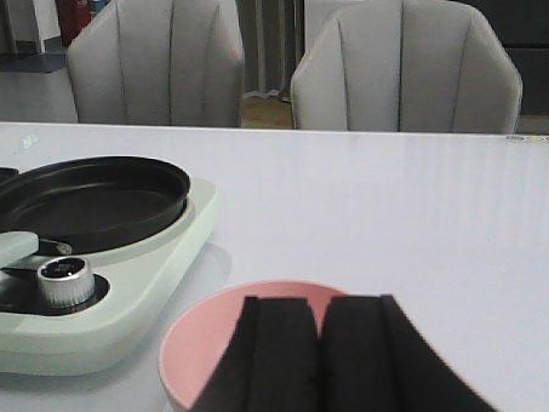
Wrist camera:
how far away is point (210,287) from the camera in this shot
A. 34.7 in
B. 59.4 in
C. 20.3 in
C. 20.3 in
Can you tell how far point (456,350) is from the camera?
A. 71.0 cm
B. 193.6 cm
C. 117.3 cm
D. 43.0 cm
D. 43.0 cm
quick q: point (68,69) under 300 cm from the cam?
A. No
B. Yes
B. Yes
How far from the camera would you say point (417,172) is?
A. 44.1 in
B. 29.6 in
B. 29.6 in
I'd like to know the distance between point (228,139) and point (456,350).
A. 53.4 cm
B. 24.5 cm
A. 53.4 cm
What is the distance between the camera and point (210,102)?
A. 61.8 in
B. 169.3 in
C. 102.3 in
A. 61.8 in
